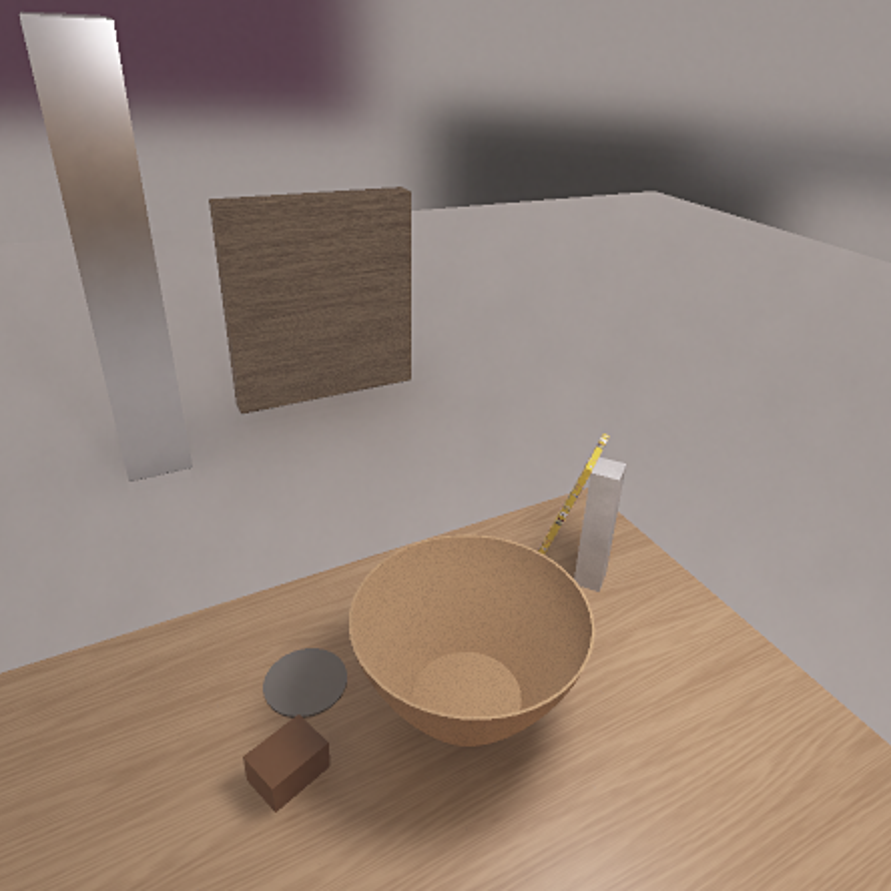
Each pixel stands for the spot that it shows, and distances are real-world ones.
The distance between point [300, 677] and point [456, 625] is 187 millimetres.
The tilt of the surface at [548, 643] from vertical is 29°.
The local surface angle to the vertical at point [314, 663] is 90°.
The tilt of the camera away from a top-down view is 58°.
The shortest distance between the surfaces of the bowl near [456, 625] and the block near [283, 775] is 68 millimetres.
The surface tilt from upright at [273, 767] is 90°.
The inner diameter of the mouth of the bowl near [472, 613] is 245 millimetres.
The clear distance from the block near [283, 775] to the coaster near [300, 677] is 23 millimetres.
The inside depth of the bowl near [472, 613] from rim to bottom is 124 millimetres.
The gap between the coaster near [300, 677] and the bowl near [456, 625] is 64 millimetres.
